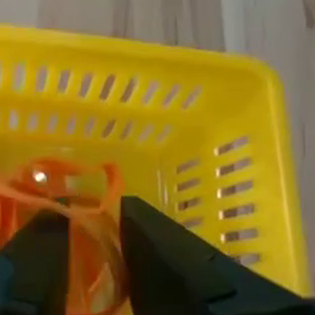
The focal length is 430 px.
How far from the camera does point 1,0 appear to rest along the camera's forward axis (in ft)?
0.58

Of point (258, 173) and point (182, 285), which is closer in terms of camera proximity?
point (182, 285)

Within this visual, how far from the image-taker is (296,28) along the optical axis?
0.744 ft

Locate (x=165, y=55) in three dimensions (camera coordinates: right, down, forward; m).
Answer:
(0.002, -0.029, 0.125)

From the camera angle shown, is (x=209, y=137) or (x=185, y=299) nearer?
(x=185, y=299)

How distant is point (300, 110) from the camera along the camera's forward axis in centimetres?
21.1

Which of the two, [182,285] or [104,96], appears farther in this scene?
[104,96]

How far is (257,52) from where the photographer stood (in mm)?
214

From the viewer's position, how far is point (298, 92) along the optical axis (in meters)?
0.21

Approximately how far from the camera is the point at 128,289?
9.7cm

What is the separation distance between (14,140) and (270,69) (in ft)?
0.29

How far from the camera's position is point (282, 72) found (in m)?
0.21

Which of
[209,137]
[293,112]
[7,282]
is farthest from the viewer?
[293,112]

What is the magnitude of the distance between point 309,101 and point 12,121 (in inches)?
5.40

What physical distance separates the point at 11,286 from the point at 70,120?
0.310 feet

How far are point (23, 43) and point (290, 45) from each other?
149 millimetres

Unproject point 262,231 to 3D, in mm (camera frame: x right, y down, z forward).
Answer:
(28, 20, 128)

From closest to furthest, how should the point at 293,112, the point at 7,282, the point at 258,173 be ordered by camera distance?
1. the point at 7,282
2. the point at 258,173
3. the point at 293,112

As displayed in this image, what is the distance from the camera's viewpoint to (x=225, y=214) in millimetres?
145

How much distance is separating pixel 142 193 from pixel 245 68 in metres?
0.06

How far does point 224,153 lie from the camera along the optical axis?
0.15m

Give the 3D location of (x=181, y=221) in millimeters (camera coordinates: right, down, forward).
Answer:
(8, 23, 164)

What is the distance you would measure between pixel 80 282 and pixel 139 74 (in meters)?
0.07
